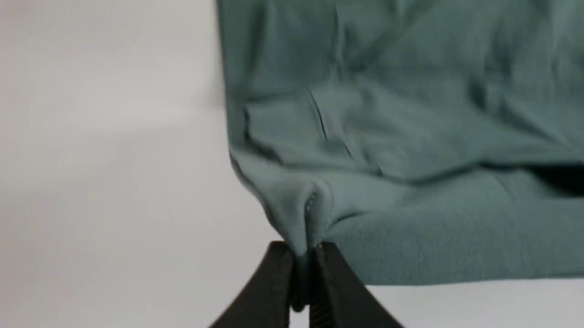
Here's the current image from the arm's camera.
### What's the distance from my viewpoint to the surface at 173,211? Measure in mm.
314 mm

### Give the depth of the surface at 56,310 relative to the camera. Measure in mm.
306 mm

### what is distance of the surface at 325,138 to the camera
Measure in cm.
31.4 cm

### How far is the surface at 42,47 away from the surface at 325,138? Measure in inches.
8.7 in

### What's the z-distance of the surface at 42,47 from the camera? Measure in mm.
306 mm

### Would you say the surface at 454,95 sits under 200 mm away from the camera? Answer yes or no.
No

